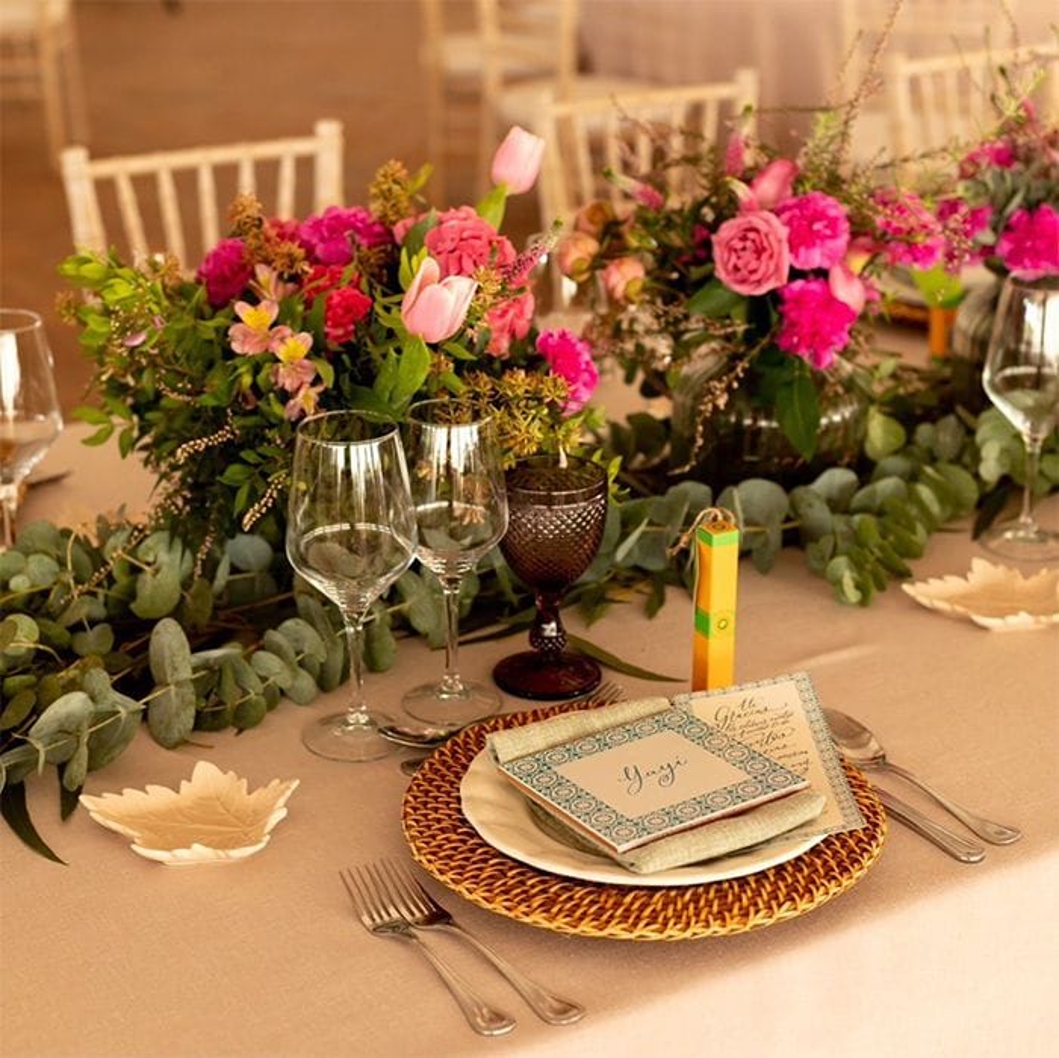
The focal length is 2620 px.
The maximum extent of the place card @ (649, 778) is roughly 0.19 m.
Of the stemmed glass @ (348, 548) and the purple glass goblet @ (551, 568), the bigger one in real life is the stemmed glass.
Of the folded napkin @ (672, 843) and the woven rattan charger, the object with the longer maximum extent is the woven rattan charger.
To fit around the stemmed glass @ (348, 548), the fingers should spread 0.09 m.
